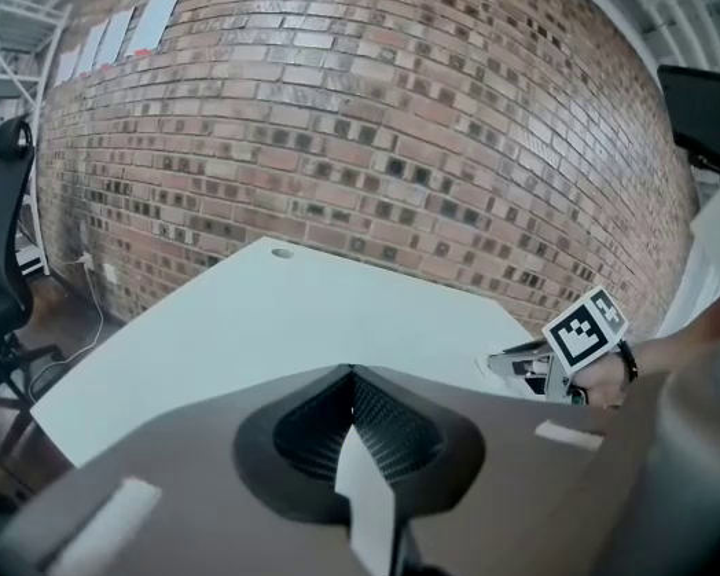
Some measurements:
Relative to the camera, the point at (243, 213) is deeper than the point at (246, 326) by 0.28 m.
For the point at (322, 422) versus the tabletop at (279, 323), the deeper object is the tabletop at (279, 323).
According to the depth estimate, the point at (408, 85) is 0.39 m from the camera.
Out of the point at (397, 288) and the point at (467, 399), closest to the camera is the point at (467, 399).
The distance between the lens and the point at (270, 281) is 0.37 m.
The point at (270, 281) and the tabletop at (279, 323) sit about 0.12 m from each other.
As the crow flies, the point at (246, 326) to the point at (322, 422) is 0.21 m.
